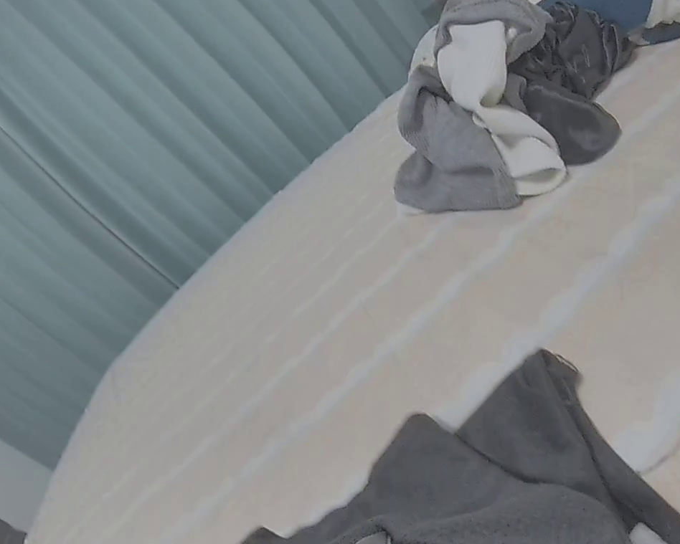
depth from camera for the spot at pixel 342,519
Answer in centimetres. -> It's 15.8 cm away.
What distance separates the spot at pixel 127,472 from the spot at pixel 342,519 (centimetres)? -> Estimated: 46.9 cm.
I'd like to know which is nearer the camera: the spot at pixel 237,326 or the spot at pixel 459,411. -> I'd say the spot at pixel 459,411.
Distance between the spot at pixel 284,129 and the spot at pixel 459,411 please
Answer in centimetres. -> They're about 153.1 cm apart.
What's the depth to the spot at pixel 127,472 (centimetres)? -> Around 46.2 cm.
